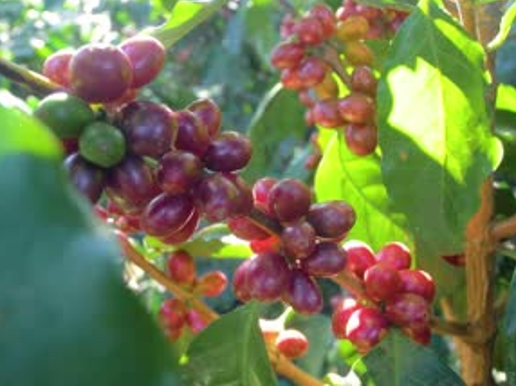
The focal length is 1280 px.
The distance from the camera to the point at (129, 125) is 12.5 inches.
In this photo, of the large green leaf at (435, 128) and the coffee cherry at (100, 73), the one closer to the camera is the coffee cherry.
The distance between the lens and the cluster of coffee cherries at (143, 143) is 12.5 inches.
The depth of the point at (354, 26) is 18.8 inches.
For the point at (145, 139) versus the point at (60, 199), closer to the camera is the point at (60, 199).
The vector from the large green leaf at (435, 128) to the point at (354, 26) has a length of 4.2 inches.
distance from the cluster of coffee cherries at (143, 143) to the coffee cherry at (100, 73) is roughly 0.8 inches
